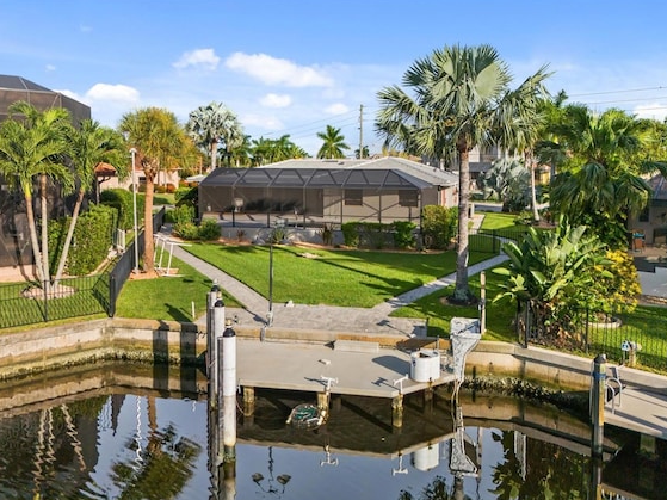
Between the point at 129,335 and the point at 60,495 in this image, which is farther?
the point at 129,335

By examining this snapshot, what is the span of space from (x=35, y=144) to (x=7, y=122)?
114cm

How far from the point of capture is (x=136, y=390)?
1765cm

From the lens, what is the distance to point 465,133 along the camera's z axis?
20408 mm

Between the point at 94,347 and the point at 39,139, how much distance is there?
7.09 m

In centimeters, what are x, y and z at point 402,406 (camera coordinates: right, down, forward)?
(158, 357, 1580)

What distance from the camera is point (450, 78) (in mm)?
20552

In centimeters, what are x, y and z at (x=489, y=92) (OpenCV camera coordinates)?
(465, -469, 2055)

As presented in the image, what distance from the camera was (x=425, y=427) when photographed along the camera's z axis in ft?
49.7

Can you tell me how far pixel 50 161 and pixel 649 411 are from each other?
18.7m

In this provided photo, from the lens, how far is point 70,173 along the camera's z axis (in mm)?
24289

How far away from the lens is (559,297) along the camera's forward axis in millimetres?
17127

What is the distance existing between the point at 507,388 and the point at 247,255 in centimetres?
1642

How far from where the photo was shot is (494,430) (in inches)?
601

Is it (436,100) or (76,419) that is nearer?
(76,419)

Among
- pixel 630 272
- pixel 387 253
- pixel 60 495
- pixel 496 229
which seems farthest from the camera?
pixel 496 229

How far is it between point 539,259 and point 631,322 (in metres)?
3.78

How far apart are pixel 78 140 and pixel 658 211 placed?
18984 mm

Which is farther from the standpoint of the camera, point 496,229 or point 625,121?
point 496,229

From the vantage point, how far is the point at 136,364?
757 inches

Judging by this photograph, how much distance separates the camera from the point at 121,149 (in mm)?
23971

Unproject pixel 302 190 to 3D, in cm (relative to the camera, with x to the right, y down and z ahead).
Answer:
(-190, -365, 4246)

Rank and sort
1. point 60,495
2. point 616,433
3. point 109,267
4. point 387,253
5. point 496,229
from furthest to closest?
point 496,229 > point 387,253 > point 109,267 > point 616,433 > point 60,495
